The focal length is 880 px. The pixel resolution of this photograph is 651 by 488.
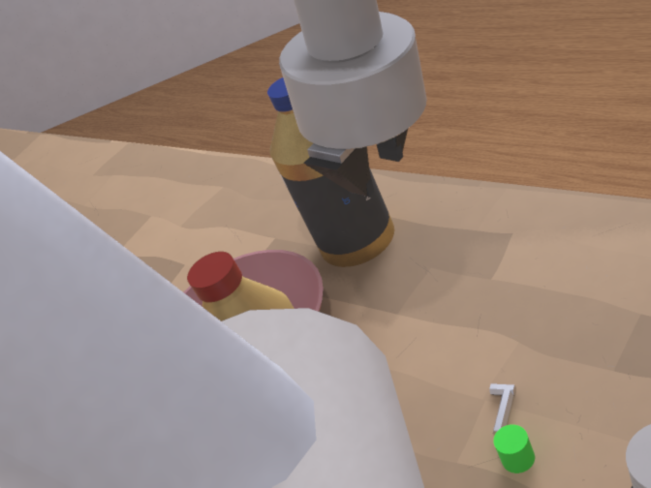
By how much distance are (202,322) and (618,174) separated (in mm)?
1941

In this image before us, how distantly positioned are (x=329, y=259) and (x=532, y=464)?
0.887 ft

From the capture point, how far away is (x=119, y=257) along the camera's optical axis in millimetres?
265

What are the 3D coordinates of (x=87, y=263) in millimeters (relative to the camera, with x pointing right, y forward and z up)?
(-67, 249, -6)

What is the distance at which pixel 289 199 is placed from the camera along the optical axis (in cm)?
84.4

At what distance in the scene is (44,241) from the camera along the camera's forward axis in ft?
0.781

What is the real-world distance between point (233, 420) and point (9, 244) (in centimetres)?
9.0

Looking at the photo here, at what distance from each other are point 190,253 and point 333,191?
8.22 inches

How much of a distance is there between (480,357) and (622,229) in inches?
5.94

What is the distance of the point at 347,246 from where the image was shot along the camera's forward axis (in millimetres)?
724

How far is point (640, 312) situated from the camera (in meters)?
0.593

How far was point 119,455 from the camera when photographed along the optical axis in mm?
253

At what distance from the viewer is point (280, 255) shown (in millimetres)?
730

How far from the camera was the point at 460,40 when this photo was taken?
2.799 m

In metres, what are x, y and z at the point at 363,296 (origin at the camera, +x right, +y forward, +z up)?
(0.031, 0.706, -0.042)

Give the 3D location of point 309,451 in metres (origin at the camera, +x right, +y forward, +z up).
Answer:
(-0.005, 0.299, -0.071)

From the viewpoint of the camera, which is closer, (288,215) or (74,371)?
(74,371)

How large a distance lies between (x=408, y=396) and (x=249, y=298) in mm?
153

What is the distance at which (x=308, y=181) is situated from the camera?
0.682 meters
